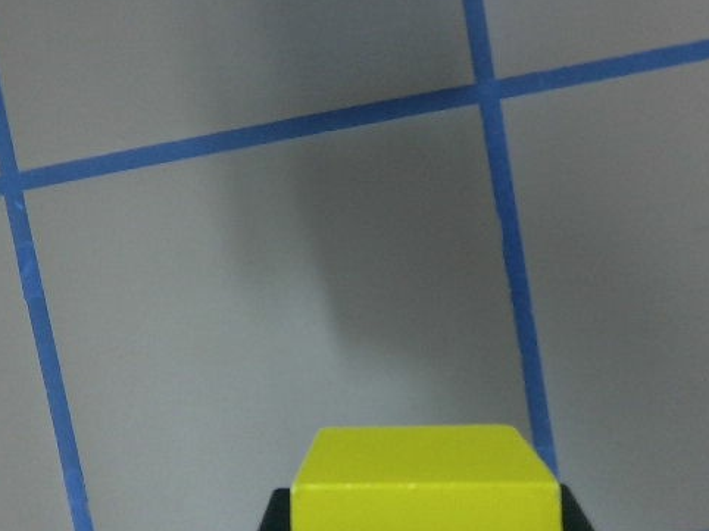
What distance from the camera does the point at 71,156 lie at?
0.341m

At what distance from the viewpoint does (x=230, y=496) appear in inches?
13.66

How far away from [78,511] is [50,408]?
0.055 metres

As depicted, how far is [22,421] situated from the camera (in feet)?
1.145

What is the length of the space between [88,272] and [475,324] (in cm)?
19.5

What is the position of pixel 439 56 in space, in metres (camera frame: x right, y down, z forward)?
(0.041, -0.101, 0.332)

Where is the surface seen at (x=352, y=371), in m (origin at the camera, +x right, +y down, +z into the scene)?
(-0.001, 0.053, 0.341)

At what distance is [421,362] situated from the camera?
34.0cm

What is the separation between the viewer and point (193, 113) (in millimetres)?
338

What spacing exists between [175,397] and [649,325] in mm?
239

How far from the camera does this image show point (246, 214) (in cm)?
33.9

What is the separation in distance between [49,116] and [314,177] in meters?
0.134

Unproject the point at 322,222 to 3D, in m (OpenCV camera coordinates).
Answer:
(-0.016, -0.021, 0.338)

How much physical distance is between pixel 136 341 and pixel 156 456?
6.0 cm

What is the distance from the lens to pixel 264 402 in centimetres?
34.4

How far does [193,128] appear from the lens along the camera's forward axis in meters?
0.338

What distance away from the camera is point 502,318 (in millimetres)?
337

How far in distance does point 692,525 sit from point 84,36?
1.272 feet
